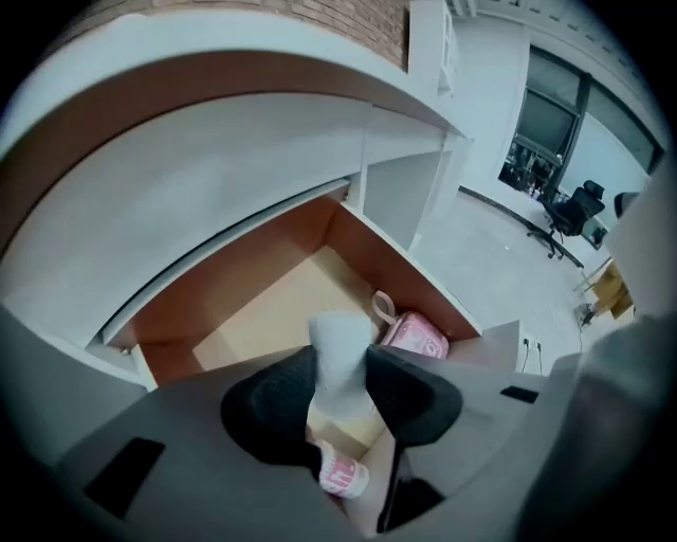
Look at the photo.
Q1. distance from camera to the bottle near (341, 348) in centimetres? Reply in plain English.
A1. The camera depth at the bottle near (341, 348) is 8.9 cm.

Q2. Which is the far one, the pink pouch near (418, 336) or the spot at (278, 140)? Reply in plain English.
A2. Of the pink pouch near (418, 336) and the spot at (278, 140), the more distant from the viewpoint is the pink pouch near (418, 336).

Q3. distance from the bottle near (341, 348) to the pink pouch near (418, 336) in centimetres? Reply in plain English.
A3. Straight-line distance, the bottle near (341, 348) to the pink pouch near (418, 336): 16.1 cm.

